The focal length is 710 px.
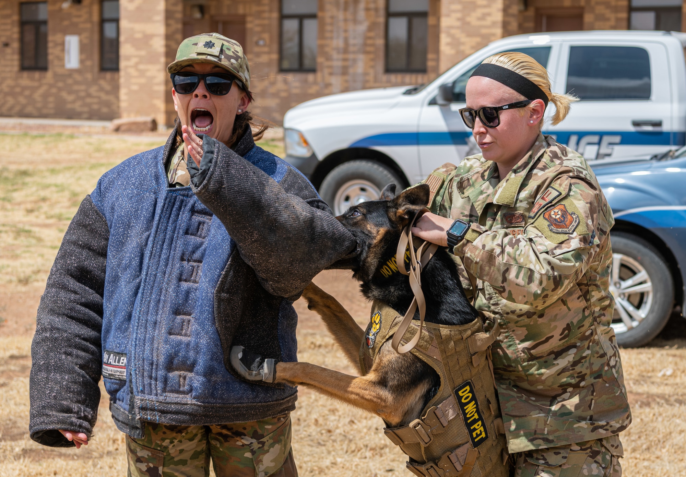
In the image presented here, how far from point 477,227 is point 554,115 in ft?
1.87

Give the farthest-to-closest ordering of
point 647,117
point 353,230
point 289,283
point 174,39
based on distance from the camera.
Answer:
point 174,39
point 647,117
point 353,230
point 289,283

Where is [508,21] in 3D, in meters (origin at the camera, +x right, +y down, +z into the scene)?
(3.85, -5.05, 16.39)

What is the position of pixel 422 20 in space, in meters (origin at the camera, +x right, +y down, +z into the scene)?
(2.20, -6.01, 19.44)

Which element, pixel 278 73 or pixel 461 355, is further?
pixel 278 73

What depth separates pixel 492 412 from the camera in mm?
2334

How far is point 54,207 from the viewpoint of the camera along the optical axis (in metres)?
10.6

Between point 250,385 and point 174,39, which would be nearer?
point 250,385

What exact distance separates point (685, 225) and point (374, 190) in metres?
3.48

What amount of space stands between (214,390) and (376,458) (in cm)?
211

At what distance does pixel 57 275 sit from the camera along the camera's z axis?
2.26 metres

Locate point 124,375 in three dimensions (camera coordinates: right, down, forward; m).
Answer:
(-0.66, 0.41, 2.13)

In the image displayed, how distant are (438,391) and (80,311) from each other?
3.87ft

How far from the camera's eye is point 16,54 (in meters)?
23.6

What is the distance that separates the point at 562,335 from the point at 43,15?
25.0 m

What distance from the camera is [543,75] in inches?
87.0

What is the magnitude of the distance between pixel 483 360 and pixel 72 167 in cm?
1218

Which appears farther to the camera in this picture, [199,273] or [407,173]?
[407,173]

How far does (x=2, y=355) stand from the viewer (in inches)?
208

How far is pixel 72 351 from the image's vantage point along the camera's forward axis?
2236mm

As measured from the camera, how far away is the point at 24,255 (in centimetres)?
818

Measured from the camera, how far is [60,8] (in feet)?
74.6

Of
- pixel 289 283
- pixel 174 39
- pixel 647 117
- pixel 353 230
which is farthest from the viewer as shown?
pixel 174 39
